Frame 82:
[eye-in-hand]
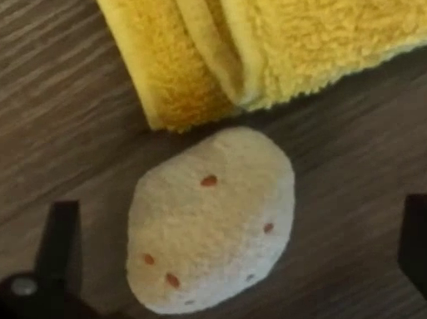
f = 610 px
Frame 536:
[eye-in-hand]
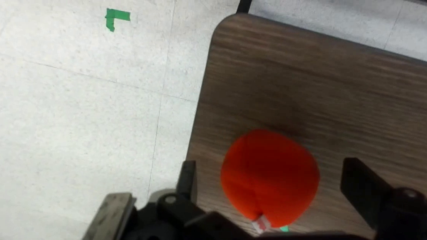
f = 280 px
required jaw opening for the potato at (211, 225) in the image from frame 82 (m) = 0.05
